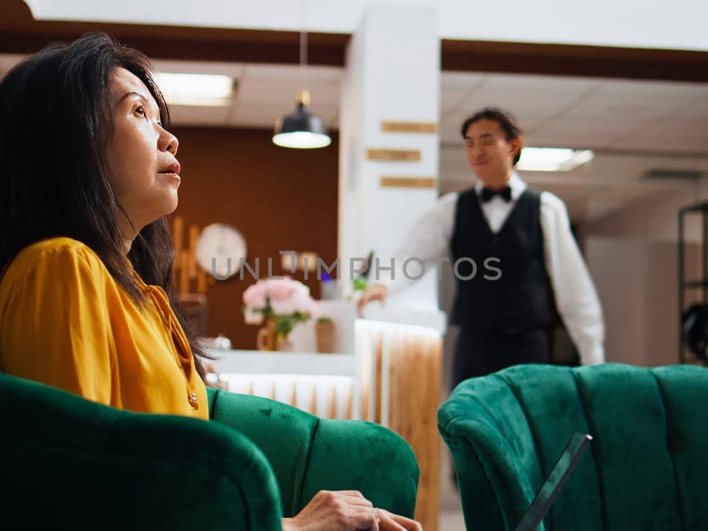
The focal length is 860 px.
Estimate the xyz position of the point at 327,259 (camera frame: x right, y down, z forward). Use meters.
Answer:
(-0.25, -0.06, 8.22)

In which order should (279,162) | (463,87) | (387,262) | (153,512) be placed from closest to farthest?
(153,512), (387,262), (463,87), (279,162)

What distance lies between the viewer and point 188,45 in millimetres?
5946

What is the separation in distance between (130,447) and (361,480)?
536 mm

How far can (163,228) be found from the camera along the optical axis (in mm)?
1390

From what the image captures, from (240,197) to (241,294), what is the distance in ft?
3.05

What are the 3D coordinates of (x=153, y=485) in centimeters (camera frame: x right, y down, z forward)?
(-19, 21, 83)

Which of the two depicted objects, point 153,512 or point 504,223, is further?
point 504,223

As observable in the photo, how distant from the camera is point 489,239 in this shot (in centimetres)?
210

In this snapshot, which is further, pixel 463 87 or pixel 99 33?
pixel 463 87

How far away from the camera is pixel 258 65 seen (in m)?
6.11

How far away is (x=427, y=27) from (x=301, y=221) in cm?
357

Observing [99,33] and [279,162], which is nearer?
[99,33]

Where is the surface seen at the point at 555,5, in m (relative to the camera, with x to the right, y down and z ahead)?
(1.31, -1.69, 5.59)

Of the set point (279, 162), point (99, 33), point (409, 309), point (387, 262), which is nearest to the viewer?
point (99, 33)

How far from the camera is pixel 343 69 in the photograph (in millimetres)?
6047

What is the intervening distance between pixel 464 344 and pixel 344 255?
3882 mm

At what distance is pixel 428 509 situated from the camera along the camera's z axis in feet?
11.3

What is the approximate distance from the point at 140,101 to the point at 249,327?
704 centimetres

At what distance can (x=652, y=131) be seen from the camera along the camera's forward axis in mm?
7659

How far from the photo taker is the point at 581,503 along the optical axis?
5.07ft

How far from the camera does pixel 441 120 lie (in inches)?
285

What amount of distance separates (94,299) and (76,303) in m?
0.02
